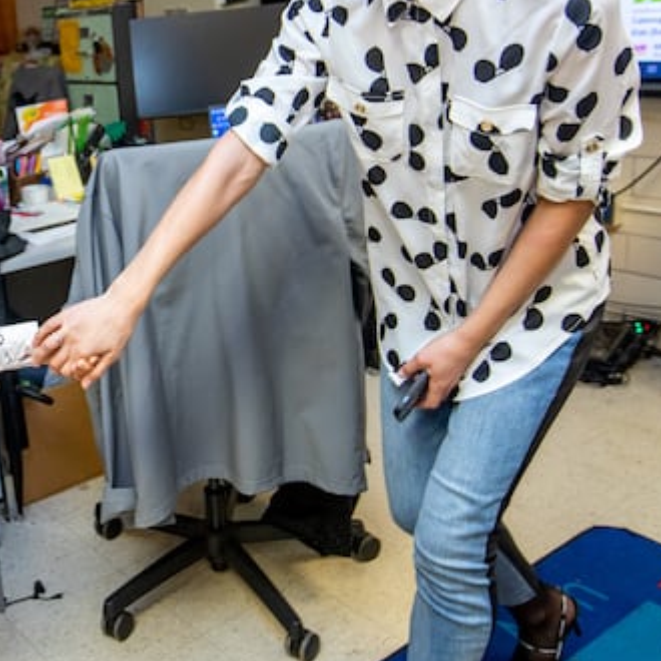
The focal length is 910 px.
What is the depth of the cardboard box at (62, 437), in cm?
242.2
